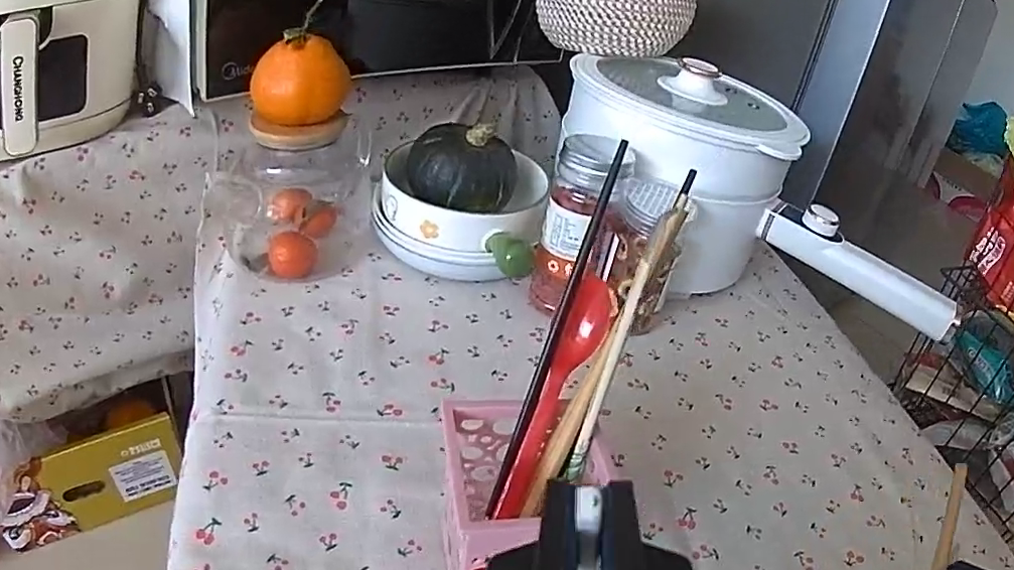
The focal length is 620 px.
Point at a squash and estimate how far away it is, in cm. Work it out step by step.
Pixel: (460, 166)
Edge pixels: (406, 168), (516, 168)
Apparent span = 516 - 406 = 110 px
True span ≈ 9.6 cm
Distance from the camera = focal length · true span / apparent span = 620 · 9.6 / 110 = 54.1 cm
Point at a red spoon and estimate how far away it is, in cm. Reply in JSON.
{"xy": [594, 312], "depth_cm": 29.6}
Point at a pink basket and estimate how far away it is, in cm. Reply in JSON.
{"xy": [476, 430], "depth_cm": 30.8}
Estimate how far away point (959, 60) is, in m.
0.987
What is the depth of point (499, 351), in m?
0.478
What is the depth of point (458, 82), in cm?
70.1
